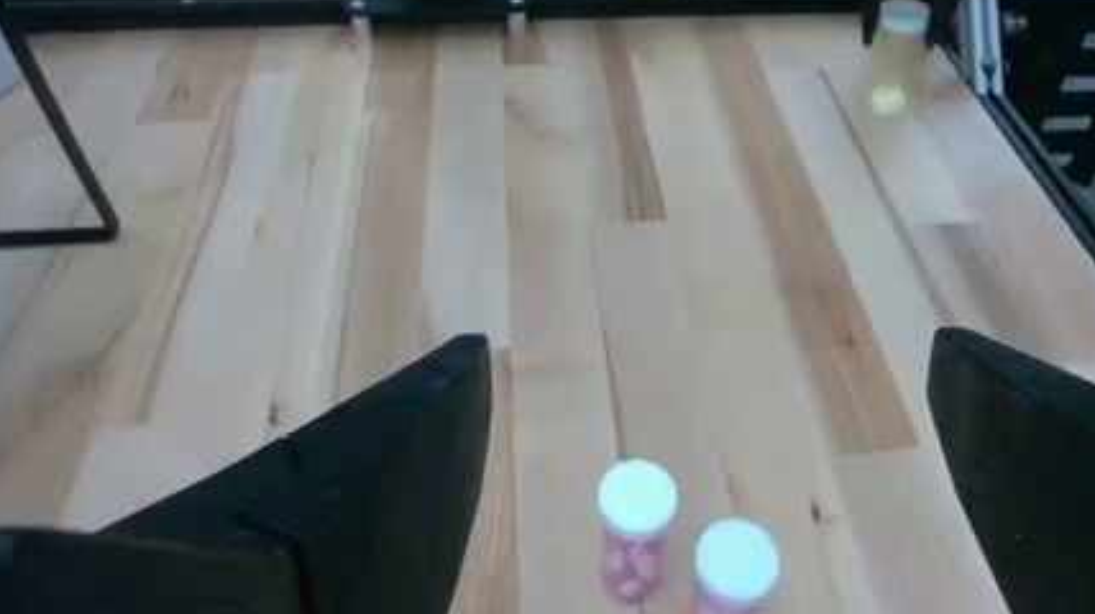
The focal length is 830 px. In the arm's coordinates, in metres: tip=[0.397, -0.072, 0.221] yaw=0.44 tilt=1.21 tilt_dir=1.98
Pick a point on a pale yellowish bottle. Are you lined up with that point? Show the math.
Pale yellowish bottle: at (901, 21)
Going straight down, the gripper lands: below the picture
Gap right in the picture ~ 0.131 m
Gap up in the picture ~ 0.314 m
Picture right, in the arm's axes = (cos(yaw), sin(yaw)) = (cos(0.44), sin(0.44)) = (0.905, 0.426)
Picture up, in the arm's axes = (-sin(yaw), cos(yaw)) = (-0.426, 0.905)
Move = gap right * picture right + gap up * picture up = 0.131 * (0.905, 0.426) + 0.314 * (-0.426, 0.905) = (-0.015, 0.340) m
Target = tip + move = (0.397, -0.072) + (-0.015, 0.340) = (0.382, 0.268) m
Distance to move = sqrt((-0.015)**2 + 0.340**2) = 0.340 m
Lined up (within 0.02 m)? 0.340 >= 0.02, so no
